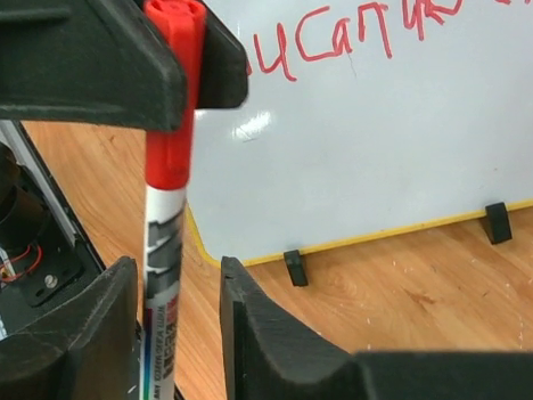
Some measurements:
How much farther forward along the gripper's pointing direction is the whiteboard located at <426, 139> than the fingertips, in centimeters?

approx. 19.0 cm

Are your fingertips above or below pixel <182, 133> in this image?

below

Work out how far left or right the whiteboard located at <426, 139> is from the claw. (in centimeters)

right 17.4 cm

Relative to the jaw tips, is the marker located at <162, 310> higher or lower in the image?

lower

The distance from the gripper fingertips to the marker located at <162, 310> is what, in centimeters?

approx. 2.2 cm

